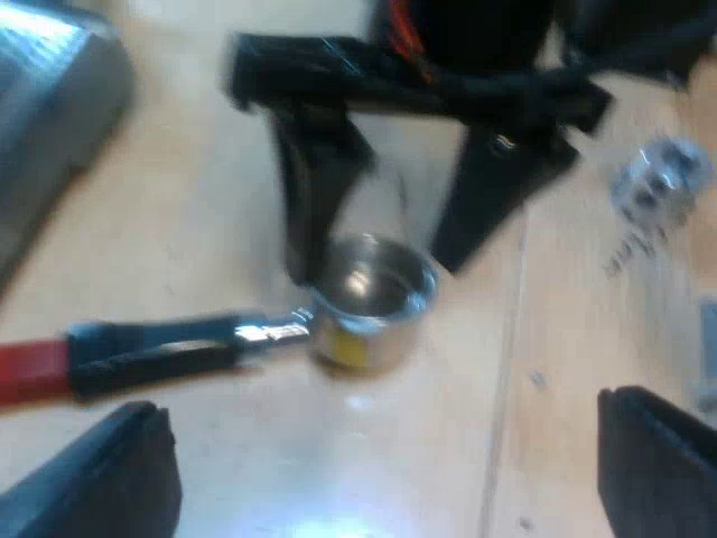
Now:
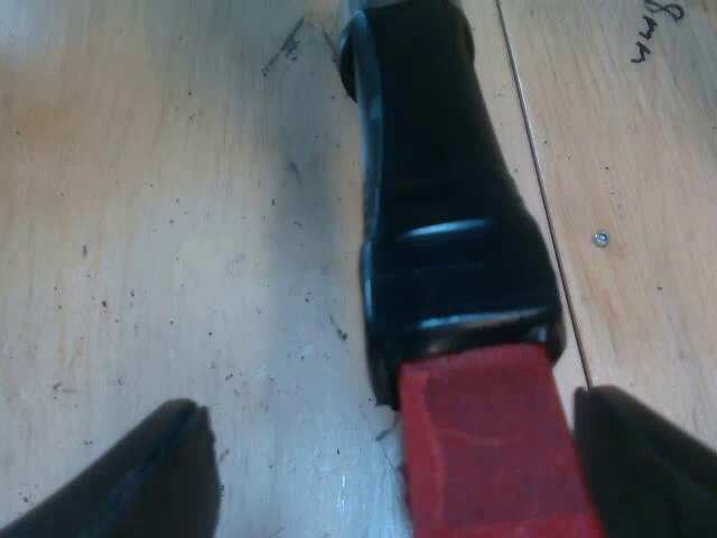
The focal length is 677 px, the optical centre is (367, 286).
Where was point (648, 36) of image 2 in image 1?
[623, 258]
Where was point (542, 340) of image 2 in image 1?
moved
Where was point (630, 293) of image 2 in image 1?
[544, 423]
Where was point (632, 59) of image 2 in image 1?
[606, 271]
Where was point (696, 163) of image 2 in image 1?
[623, 353]
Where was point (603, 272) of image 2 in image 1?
[531, 402]
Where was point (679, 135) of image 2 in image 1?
[619, 330]
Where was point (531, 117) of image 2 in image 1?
[521, 277]
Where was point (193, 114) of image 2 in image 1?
hidden
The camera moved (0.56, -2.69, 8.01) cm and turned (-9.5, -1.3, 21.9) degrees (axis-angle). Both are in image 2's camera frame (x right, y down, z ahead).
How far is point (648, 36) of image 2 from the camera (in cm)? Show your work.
In image 1: (623, 258)
Lens distortion: small
Without the rotation = (623, 258) rotated by (9.5, 1.3, -21.9) degrees = (597, 44)
Parallax in x = 597 − 648 = -51 px
Pixels from centre = 597 − 367 = 230 px
Depth = (focal length × move right − pixels from centre × move ahead) ÷ parallax = (677 × 0.56 − 230 × 8.01) ÷ (-51) = (379.12 − 1842.3) ÷ (-51) = -1463.18 ÷ (-51) = 28.7 cm
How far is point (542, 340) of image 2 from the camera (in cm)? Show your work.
In image 1: it moved, so can't triangulate
Estimated depth ≈ 9.2 cm
